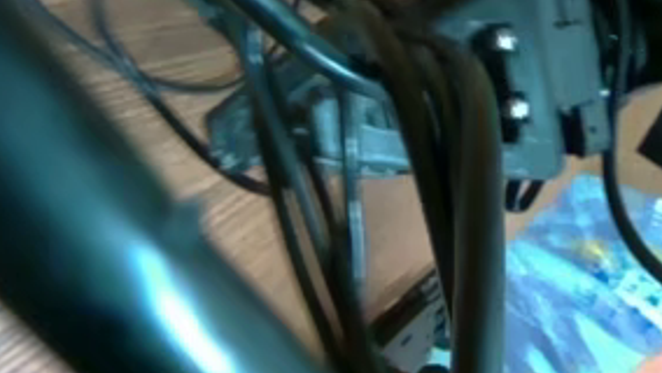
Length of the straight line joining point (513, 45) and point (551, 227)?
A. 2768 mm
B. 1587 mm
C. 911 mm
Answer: C.
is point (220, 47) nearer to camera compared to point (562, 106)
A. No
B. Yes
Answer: A.
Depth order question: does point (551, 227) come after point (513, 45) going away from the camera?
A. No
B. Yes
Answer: B.
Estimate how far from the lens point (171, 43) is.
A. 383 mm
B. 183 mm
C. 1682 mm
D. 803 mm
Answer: A.
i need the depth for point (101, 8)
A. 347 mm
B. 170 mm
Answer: A.
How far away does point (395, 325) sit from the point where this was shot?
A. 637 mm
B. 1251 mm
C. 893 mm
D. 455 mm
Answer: A.
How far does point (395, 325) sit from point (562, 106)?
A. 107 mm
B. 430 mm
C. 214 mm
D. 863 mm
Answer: B.
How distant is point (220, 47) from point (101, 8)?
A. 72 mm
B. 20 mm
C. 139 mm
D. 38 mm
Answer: A.
